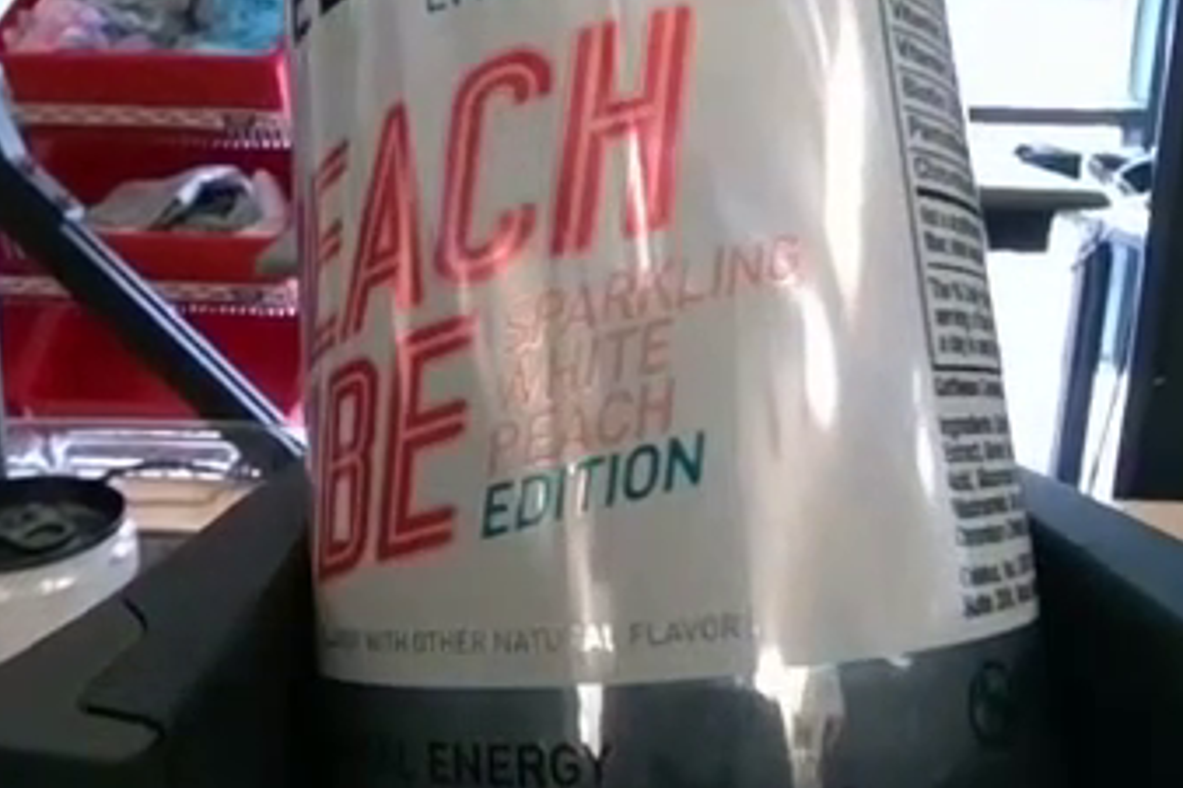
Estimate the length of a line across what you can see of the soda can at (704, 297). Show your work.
Physical size ≈ 5.0 cm
Edges: (305, 315), (983, 286)
Size in the image = √((983 − 305)² + (315 − 286)²) = 679 px
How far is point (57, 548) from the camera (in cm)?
26.9
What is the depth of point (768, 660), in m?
0.07
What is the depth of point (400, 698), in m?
0.07
